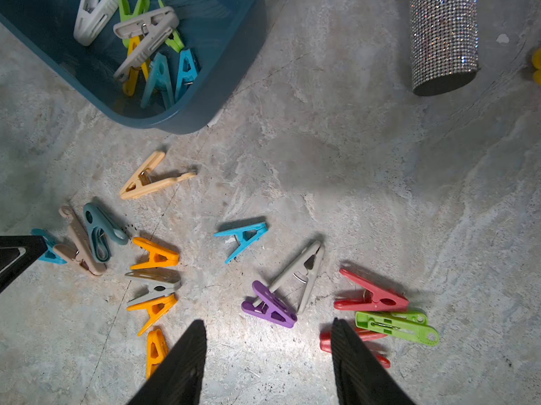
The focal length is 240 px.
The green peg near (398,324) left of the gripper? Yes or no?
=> No.
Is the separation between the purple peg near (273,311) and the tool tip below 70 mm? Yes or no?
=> No.
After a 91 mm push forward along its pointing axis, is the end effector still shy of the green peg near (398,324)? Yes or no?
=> No.
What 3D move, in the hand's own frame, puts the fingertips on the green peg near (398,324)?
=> 104 mm right, 72 mm down and 59 mm forward.
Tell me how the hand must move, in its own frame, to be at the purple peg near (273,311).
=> 9 mm right, 82 mm down and 78 mm forward.
